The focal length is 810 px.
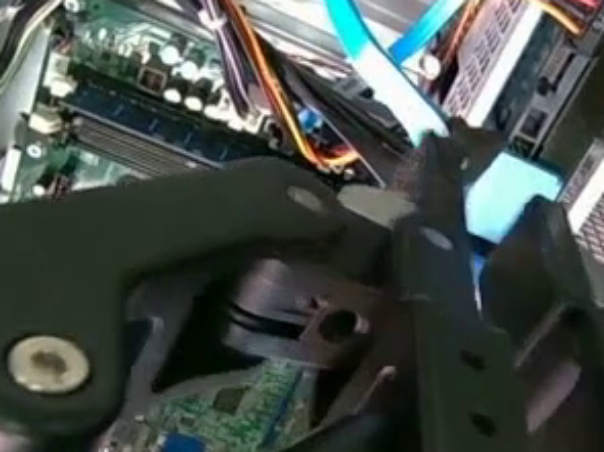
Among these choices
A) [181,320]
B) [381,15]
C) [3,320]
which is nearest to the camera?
[3,320]

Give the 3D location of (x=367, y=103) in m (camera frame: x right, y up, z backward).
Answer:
(0.026, 0.048, -0.319)

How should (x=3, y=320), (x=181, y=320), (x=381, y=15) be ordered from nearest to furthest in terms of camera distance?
(x=3, y=320) → (x=181, y=320) → (x=381, y=15)

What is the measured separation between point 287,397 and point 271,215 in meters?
0.359

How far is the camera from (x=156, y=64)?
36.3cm

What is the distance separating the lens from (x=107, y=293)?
3.20 inches

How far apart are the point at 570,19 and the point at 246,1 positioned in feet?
0.645

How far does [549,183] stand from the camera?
0.217 meters

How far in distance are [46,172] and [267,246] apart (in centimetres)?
31.8

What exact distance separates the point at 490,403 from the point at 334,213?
3.7cm

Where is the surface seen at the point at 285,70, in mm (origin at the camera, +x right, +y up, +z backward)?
(-5, 57, -306)

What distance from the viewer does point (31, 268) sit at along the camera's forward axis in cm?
8.1

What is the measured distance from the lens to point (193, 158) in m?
0.355

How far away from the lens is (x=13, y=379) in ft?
0.226

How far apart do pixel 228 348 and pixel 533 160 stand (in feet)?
0.452

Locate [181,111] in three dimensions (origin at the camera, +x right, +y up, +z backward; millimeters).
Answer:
(-51, 49, -365)

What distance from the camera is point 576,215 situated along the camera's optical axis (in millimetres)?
222

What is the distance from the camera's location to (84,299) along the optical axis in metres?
0.079

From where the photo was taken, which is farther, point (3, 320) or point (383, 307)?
point (383, 307)

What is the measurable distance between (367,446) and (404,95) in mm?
97

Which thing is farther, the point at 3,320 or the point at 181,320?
the point at 181,320

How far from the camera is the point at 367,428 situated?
0.085 metres

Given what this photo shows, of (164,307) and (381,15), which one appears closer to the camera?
(164,307)
